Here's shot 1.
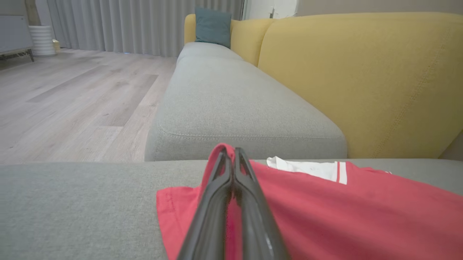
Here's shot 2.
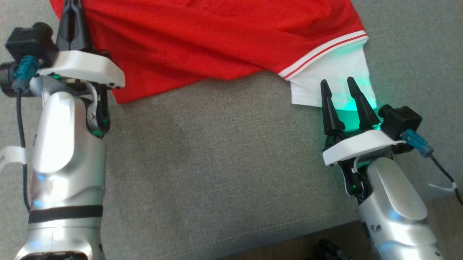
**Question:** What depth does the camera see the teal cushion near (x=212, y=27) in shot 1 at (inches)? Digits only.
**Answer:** 87.6

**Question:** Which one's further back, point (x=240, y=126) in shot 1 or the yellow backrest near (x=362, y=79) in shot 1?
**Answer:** yellow backrest near (x=362, y=79) in shot 1

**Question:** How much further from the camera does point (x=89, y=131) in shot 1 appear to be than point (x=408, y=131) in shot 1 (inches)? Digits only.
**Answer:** 18.8

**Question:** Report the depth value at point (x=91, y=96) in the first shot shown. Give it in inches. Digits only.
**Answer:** 51.4

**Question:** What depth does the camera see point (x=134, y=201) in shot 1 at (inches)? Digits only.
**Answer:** 7.6

